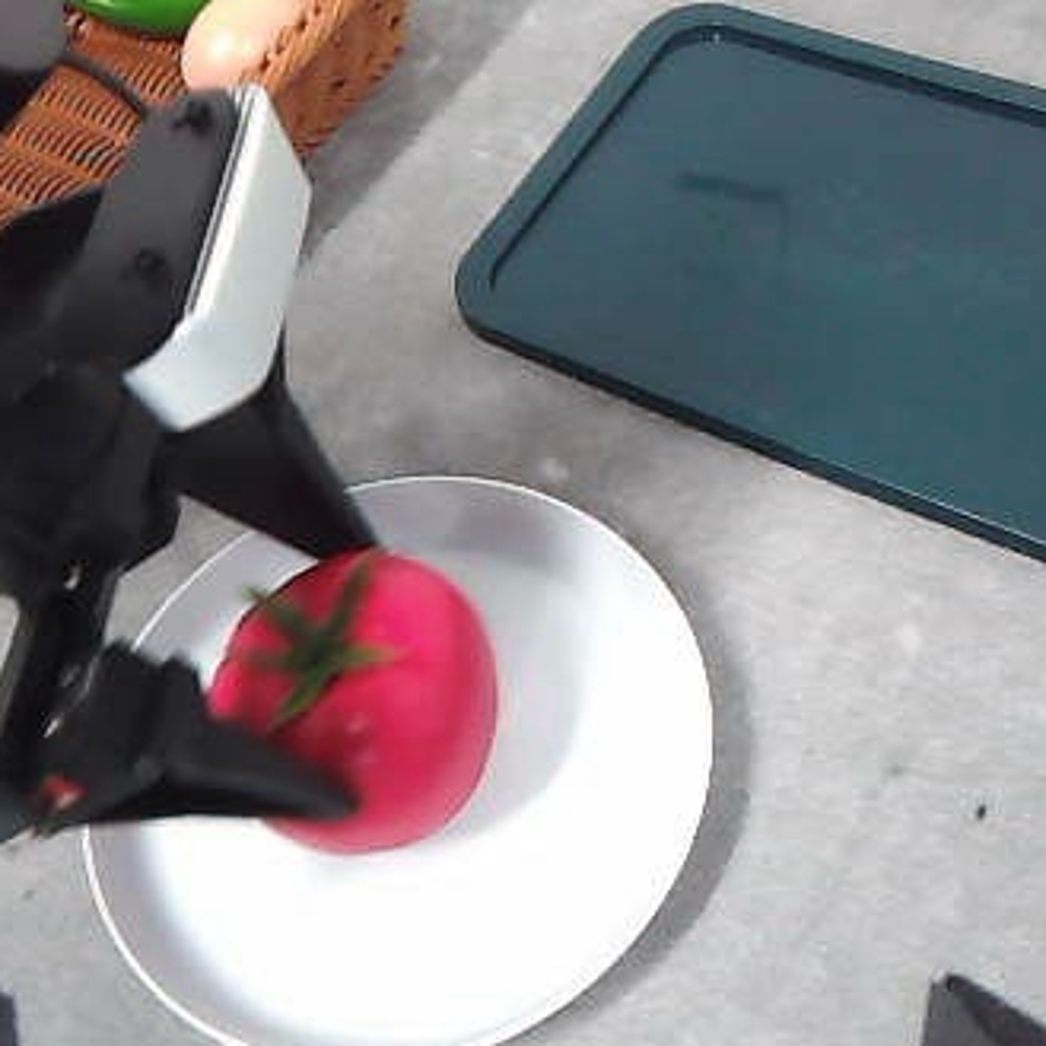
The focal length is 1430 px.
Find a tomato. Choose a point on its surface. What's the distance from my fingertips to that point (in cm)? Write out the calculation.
Where the fingertips would meet: at (481, 1026), depth: about 12.3 cm
Tomato: at (364, 669), depth: about 35.7 cm
Ahead = object depth - fingertip depth = 35.7 - 12.3 = 23.4 cm
Right of the fingertips: about -2.8 cm
Down from the fingertips: about -3.3 cm
Total distance = sqrt(ahead^2 + right^2 + down^2) = sqrt(23.4^2 + (-2.8)^2 + (-3.3)^2) = 23.8 cm
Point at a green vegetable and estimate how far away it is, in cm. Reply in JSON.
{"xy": [160, 4], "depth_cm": 56.3}
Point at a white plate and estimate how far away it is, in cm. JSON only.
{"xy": [433, 949], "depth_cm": 39.1}
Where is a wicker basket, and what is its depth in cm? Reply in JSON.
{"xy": [68, 144], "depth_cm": 57.4}
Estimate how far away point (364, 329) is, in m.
0.505
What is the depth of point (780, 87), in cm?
50.7
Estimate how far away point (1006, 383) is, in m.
0.430
